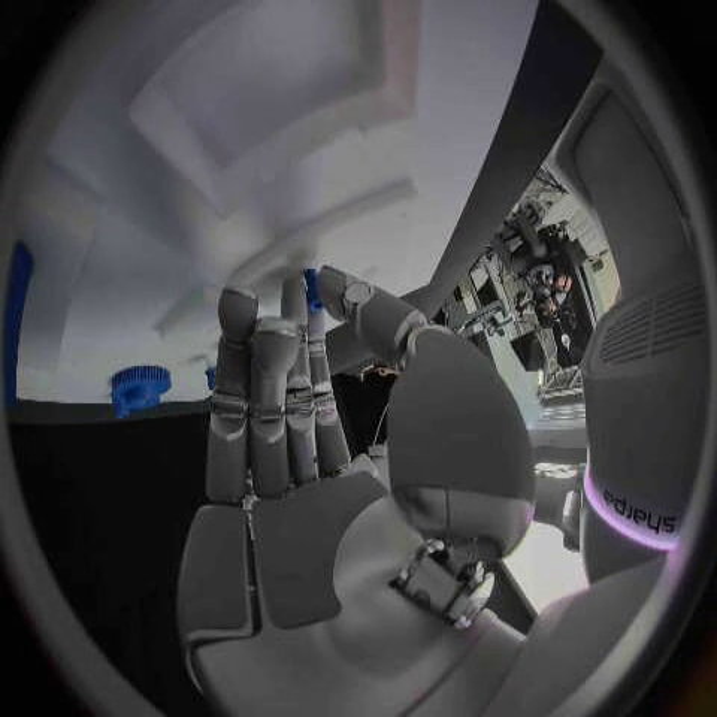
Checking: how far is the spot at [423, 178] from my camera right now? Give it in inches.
Approximately 3.4 inches.
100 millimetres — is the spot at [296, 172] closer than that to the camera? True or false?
True.
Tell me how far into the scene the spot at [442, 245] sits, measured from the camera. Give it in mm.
Approximately 163 millimetres.
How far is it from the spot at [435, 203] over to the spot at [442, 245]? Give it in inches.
Approximately 2.4 inches.
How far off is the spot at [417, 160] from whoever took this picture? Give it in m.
Approximately 0.076 metres.
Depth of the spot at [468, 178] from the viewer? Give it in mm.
Approximately 94 millimetres.
